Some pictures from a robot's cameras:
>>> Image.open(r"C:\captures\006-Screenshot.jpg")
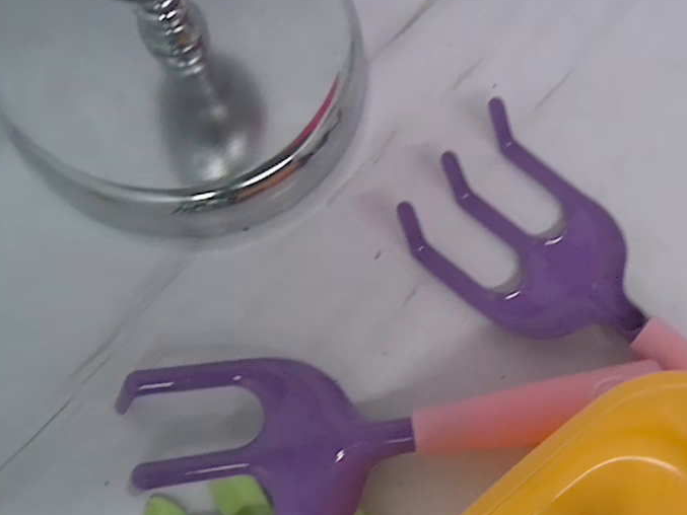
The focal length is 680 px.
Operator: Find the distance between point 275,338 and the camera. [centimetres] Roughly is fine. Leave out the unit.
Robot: 28
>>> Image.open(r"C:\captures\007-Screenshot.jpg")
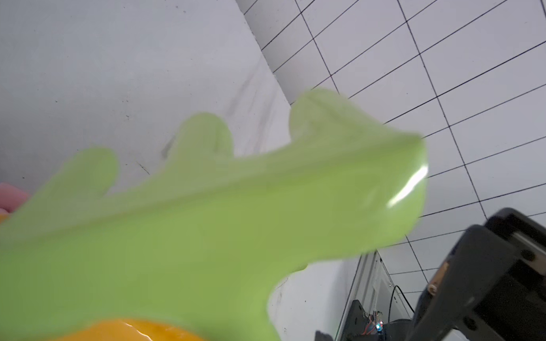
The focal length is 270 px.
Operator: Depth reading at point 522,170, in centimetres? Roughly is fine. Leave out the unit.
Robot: 50
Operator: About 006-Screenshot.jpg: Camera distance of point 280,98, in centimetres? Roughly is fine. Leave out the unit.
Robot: 30
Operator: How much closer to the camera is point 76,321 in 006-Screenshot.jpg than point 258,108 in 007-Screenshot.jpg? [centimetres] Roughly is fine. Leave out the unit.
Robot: 22
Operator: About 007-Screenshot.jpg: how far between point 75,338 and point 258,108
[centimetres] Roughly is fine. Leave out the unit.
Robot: 41
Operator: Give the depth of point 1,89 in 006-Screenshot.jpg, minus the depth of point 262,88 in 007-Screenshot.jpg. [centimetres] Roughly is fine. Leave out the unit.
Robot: -24
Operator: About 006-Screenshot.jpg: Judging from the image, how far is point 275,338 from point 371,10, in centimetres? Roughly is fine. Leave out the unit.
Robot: 15
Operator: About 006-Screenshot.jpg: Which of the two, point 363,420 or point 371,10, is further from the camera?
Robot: point 371,10
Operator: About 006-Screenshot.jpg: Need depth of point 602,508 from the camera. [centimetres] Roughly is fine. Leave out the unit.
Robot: 24
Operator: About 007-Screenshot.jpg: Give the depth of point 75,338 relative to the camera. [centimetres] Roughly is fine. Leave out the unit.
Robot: 19
